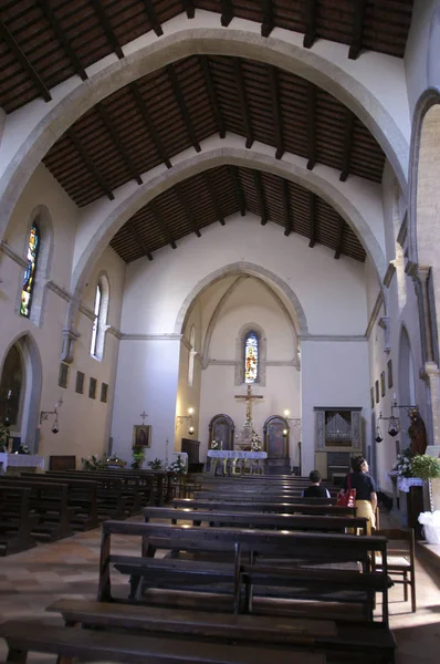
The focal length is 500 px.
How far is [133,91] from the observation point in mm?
12578

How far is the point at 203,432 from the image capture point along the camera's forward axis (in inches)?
961

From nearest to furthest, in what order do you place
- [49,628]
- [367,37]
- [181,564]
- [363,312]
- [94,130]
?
1. [49,628]
2. [181,564]
3. [367,37]
4. [94,130]
5. [363,312]

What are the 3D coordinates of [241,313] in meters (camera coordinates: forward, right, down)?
(25.83, 1.11, -0.94)

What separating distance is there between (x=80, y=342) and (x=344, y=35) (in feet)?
37.6

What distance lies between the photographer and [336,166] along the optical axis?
46.3 ft

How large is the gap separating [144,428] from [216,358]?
7.22 metres

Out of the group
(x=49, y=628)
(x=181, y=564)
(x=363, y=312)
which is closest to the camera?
(x=49, y=628)

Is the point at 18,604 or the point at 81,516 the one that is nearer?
the point at 18,604

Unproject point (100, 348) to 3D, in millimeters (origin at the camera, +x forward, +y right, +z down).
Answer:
(18453, -4397, 588)

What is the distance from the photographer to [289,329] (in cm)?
2542

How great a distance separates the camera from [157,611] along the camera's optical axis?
2516mm

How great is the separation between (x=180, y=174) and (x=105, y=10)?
20.5 ft

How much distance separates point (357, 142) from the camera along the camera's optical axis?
40.8 ft

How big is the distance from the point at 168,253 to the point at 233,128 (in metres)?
6.40

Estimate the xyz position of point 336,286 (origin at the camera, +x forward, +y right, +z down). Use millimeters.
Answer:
(19406, 4497, -1769)

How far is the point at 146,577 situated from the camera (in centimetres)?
384

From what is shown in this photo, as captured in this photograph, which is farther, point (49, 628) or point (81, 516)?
point (81, 516)

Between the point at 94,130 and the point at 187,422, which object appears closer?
the point at 94,130

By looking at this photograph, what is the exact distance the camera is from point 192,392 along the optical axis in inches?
912

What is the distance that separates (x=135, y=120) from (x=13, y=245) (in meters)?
4.62

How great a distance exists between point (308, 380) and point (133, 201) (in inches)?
348

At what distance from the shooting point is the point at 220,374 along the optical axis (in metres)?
25.2
